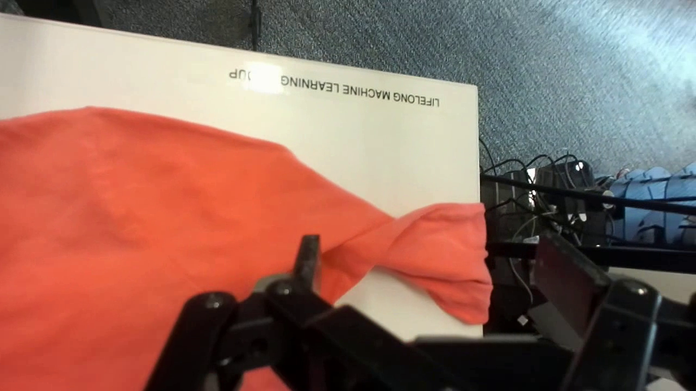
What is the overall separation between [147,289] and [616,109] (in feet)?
5.838

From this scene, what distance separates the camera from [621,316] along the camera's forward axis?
94 millimetres

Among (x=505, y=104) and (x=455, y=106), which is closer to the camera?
(x=455, y=106)

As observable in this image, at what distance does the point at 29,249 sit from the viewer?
0.682 feet

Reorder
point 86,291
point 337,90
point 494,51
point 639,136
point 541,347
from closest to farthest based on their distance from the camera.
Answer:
1. point 541,347
2. point 86,291
3. point 337,90
4. point 494,51
5. point 639,136

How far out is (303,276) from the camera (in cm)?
12.5

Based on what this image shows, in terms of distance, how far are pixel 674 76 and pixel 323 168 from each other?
2.055 metres

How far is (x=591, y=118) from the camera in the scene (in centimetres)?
147.7

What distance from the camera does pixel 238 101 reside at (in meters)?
0.253

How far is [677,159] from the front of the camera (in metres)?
1.683

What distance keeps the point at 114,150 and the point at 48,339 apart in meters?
0.105

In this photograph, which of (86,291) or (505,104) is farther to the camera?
(505,104)

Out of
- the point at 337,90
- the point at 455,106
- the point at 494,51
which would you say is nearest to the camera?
the point at 337,90

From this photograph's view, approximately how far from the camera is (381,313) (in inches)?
11.15

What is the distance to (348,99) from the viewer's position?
11.06 inches

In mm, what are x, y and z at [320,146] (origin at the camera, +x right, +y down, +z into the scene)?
(-20, -34, 272)

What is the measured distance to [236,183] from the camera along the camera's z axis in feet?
0.812

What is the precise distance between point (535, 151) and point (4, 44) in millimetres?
1414

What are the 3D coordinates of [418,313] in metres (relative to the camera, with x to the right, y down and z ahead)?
(0.051, 0.087, 0.295)

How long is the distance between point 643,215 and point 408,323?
120.5 centimetres

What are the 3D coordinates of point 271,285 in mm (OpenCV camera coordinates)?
(-23, 26, 115)

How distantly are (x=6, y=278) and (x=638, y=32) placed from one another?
81.01 inches
